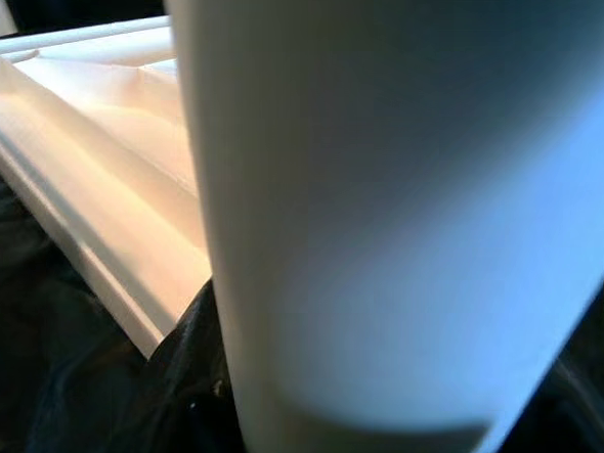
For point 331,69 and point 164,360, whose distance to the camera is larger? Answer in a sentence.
Point 164,360 is the more distant one.
